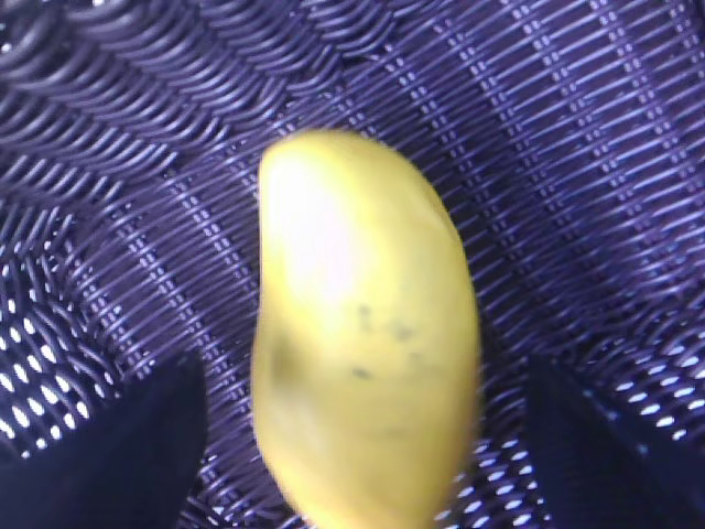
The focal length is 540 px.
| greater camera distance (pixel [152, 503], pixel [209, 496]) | pixel [209, 496] |
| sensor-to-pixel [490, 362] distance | 19 centimetres |
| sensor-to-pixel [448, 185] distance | 18 centimetres |
